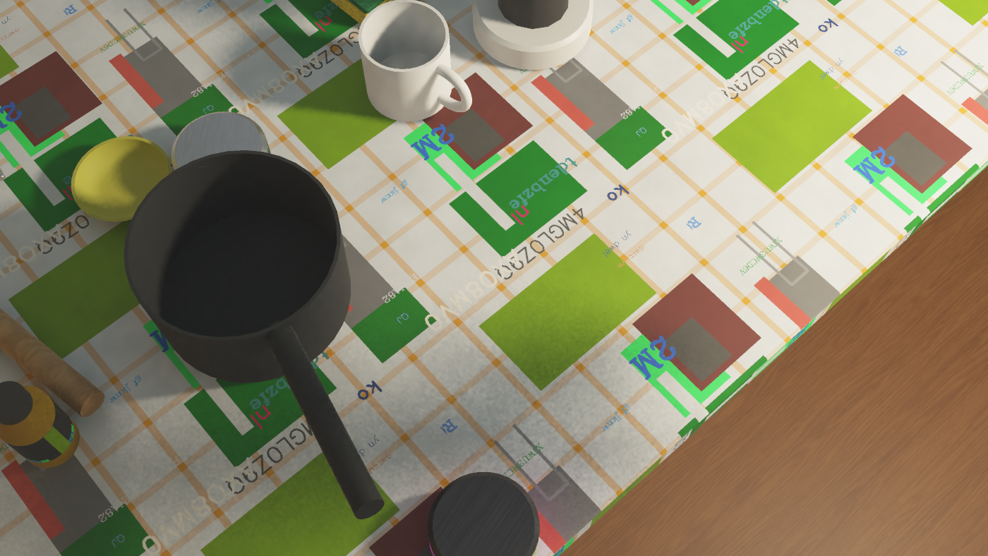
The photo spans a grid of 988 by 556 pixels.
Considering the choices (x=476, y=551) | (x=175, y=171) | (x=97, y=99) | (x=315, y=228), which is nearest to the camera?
(x=476, y=551)

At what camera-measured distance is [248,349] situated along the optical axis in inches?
34.30

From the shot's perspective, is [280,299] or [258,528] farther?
[280,299]

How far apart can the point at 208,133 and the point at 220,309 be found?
0.533 feet

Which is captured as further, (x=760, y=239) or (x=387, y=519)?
(x=760, y=239)

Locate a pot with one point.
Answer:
(248,276)

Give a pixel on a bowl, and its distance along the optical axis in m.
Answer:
[118, 177], 1.020 m

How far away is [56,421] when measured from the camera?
2.838ft

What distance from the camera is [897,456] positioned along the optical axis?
1683mm

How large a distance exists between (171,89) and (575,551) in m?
0.900

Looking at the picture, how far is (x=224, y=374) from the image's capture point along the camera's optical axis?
921 mm

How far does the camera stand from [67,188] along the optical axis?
1019 mm

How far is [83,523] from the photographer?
884 millimetres

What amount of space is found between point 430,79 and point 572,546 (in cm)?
85.3

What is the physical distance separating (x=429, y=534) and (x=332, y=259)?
26.6 centimetres

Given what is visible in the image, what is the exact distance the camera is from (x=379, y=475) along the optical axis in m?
0.901

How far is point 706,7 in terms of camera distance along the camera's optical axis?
1113 millimetres

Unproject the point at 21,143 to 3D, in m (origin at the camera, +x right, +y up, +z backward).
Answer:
(-0.436, 0.124, -1.040)

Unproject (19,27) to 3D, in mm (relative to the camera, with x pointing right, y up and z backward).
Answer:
(-463, 245, -1100)
